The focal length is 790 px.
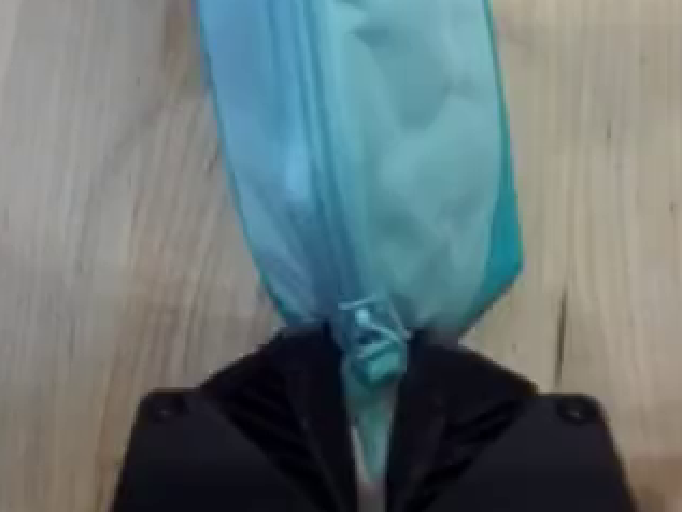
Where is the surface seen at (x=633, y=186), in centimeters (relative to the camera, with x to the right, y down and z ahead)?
(9.5, -2.3, 25.4)

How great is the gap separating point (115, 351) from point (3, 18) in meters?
0.113

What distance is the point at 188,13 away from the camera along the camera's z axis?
25.9 centimetres

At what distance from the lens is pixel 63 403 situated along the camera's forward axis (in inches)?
9.19

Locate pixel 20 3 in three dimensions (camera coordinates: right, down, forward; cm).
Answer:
(-10.2, -8.1, 25.8)

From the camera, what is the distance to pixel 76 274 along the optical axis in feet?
0.792

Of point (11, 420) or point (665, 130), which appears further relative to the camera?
point (665, 130)

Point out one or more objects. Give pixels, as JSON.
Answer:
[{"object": "bag", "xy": [366, 108]}]

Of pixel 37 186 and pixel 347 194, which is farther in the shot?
pixel 37 186

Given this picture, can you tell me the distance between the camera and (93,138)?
250 mm

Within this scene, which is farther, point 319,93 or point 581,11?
point 581,11

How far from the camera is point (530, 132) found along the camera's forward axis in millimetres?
256

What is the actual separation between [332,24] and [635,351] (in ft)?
0.457

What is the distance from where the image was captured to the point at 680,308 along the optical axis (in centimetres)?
24.6

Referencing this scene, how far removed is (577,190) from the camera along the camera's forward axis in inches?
9.95

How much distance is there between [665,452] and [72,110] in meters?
0.213

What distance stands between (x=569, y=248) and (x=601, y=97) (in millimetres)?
53

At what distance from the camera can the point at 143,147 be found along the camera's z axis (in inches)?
9.84
